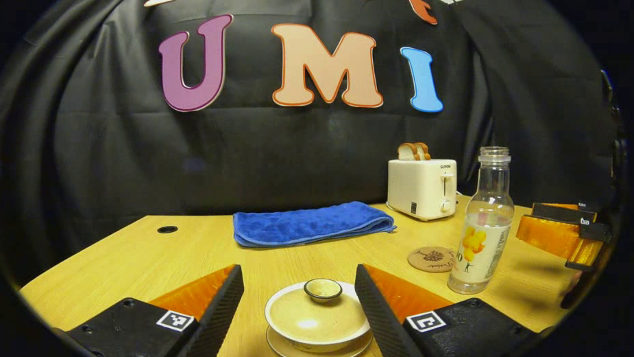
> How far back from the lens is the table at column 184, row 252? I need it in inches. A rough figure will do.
around 13 inches
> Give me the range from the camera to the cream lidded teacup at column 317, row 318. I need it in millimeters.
around 118 millimeters
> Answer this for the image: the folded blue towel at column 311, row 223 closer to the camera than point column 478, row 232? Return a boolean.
false
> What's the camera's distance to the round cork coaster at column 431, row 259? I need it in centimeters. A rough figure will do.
around 27 centimeters
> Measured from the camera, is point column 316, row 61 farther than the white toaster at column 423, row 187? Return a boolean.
true
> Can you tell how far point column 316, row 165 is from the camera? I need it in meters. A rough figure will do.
around 0.60 meters
